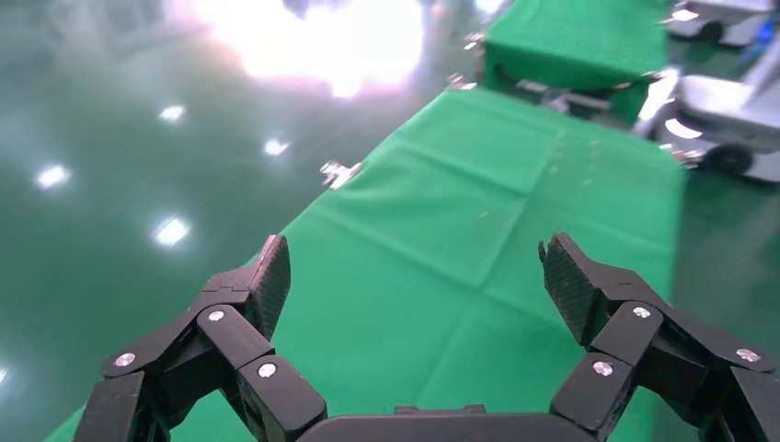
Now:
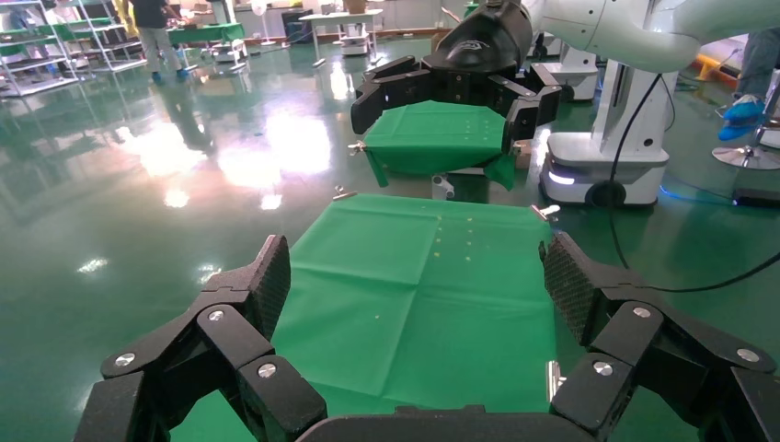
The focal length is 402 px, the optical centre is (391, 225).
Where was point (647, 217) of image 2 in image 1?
[766, 196]
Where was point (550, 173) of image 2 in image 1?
[669, 121]
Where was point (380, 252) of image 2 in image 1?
[493, 153]
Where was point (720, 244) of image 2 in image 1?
out of view
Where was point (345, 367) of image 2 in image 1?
[447, 253]
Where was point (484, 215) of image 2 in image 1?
[611, 142]
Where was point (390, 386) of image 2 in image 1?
[490, 282]
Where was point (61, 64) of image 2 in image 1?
out of view
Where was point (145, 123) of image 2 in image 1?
out of view
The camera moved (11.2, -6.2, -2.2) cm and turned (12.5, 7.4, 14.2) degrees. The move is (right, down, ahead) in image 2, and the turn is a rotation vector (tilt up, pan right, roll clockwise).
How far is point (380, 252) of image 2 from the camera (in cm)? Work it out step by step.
Match in image 1: (493, 153)
Lens distortion: small
Without the rotation = (493, 153) rotated by (-12.5, -7.4, -14.2) degrees = (429, 226)
Parallax in x = 429 - 380 = 49 px
Pixels from centre = 429 - 391 = 38 px
Depth = (focal length * move right - pixels from centre * move ahead) / parallax = (402 * 11.2 - 38 * (-2.2)) / 49 = (4502.4 - (-83.6)) / 49 = 4586 / 49 = 93.6 cm
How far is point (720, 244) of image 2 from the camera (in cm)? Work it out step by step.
Match in image 1: out of view, so can't triangulate
Estimated depth: about 186.4 cm
